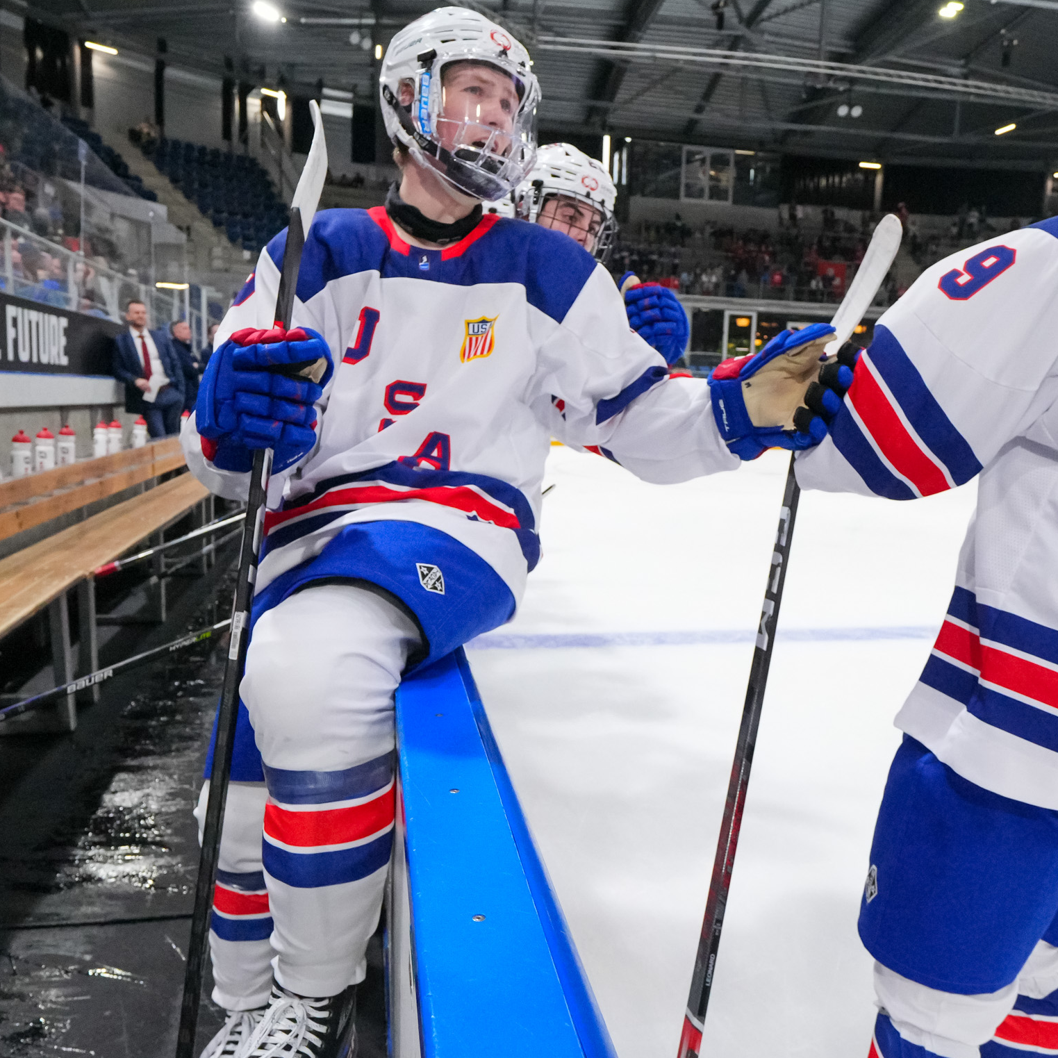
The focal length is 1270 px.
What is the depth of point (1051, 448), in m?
1.32
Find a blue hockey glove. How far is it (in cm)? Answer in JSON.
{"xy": [261, 397], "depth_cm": 158.6}
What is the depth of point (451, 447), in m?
1.95
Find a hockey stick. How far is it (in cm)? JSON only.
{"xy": [226, 743], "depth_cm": 158.3}
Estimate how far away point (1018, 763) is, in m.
1.25
